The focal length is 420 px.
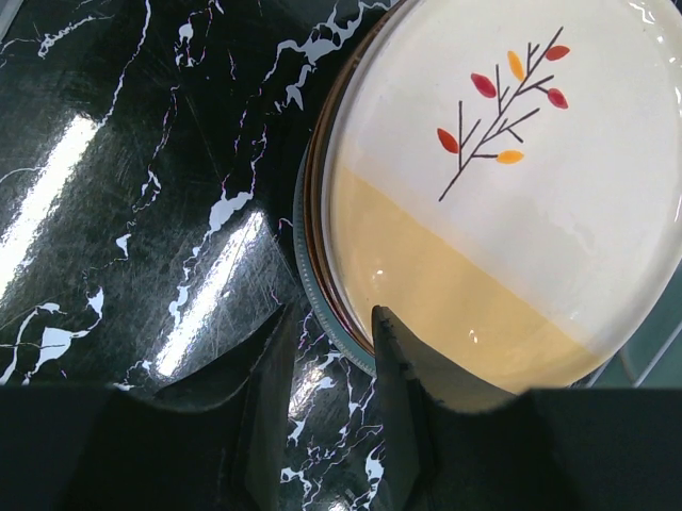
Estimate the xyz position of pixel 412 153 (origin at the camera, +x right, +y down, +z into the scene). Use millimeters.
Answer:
(29, -43, 170)

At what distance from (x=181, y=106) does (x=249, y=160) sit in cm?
4.1

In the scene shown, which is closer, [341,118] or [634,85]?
[341,118]

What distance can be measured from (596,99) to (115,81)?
0.718 ft

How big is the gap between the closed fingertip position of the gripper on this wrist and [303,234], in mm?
56

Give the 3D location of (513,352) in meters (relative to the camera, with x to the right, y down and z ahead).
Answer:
(0.090, 0.049, 0.218)

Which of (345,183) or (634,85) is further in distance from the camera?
(634,85)

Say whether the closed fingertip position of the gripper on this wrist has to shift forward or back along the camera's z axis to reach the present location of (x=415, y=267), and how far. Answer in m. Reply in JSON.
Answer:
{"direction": "forward", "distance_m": 0.036}

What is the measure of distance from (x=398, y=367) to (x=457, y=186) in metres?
0.108

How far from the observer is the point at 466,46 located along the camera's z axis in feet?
0.536

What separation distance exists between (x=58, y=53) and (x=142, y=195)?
0.066 meters

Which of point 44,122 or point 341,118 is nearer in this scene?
point 341,118

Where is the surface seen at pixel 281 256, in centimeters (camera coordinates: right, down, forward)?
(-3.5, -0.2, 24.2)

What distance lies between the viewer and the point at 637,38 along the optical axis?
0.610ft

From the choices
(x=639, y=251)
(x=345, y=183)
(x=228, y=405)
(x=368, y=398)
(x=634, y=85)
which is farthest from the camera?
(x=368, y=398)

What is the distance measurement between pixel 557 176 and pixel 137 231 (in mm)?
207

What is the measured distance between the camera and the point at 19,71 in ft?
0.559

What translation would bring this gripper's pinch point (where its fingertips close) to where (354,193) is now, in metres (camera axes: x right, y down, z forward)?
(0.007, -0.046, 0.016)

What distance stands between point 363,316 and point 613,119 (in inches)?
5.96

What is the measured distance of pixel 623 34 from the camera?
18.3 cm

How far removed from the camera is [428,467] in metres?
0.068

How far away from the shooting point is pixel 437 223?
18.3cm

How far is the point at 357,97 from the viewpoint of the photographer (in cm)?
15.4

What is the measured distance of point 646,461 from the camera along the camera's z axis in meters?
0.031

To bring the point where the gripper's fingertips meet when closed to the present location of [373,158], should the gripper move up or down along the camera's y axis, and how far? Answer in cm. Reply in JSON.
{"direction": "up", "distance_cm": 5.9}

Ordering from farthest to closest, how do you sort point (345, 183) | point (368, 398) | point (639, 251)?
point (368, 398) > point (639, 251) > point (345, 183)

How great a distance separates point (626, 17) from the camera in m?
0.181
